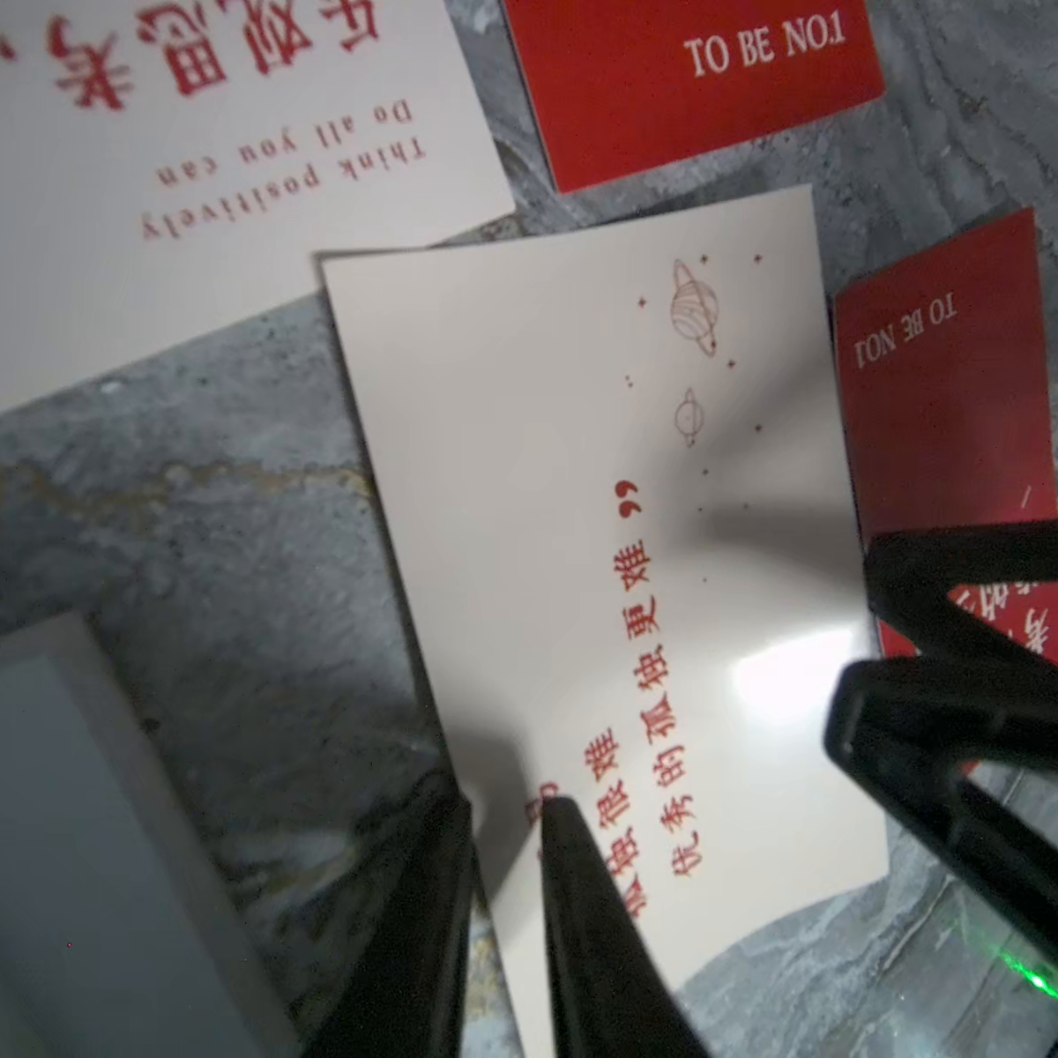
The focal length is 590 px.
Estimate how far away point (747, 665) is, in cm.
12.7
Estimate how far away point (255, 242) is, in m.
0.077
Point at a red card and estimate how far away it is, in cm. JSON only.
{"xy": [656, 82], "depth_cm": 10.6}
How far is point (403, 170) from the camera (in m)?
0.086
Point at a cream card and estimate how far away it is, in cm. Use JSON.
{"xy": [597, 380], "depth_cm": 10.4}
